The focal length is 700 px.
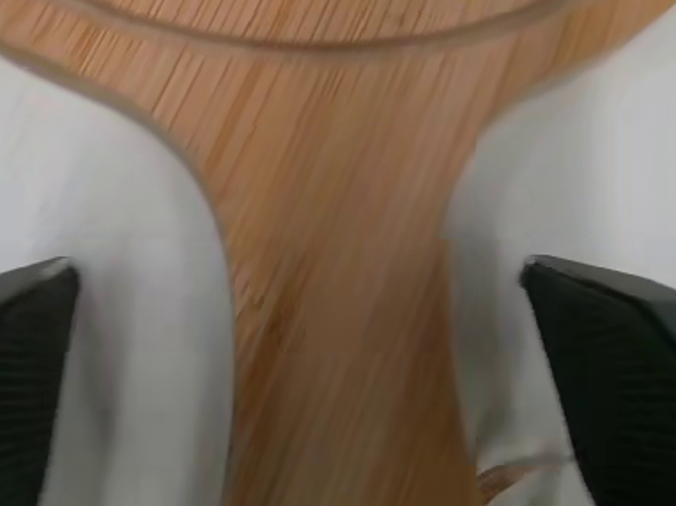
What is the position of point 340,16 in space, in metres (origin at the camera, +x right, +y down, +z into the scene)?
(0.000, -0.038, 0.111)

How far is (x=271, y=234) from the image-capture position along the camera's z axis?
0.101m

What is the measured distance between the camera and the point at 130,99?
4.04 inches

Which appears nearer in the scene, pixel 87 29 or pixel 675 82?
pixel 87 29

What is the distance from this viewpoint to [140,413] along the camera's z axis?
0.317 ft

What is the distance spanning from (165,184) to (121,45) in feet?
0.078

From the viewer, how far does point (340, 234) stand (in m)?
0.103

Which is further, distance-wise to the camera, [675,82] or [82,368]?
[675,82]

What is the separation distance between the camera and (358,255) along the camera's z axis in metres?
0.102

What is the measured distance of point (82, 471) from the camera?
0.096m

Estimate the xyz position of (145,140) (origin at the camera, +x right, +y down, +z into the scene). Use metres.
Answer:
(-0.030, -0.018, 0.105)

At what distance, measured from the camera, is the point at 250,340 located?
0.321 feet

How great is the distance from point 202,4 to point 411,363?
0.064 metres

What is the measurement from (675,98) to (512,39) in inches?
1.37

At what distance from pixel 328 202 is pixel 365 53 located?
0.026 meters

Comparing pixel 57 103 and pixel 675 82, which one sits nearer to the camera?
pixel 57 103

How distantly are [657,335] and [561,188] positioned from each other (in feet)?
0.144

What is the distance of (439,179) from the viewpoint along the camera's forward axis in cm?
10.7

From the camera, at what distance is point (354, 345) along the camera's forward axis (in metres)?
0.100

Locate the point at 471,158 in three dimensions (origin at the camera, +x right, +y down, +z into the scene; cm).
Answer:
(2.0, -1.5, 11.0)

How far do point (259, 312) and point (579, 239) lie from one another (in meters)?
0.053
